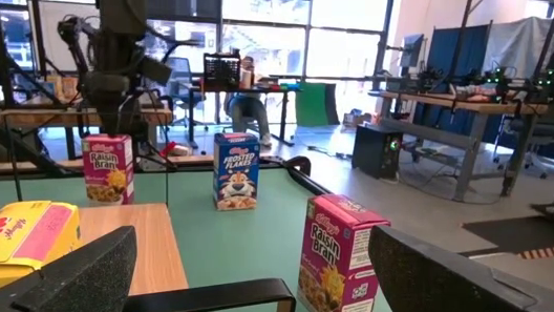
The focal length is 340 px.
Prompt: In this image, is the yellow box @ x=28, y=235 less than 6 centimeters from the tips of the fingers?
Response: no

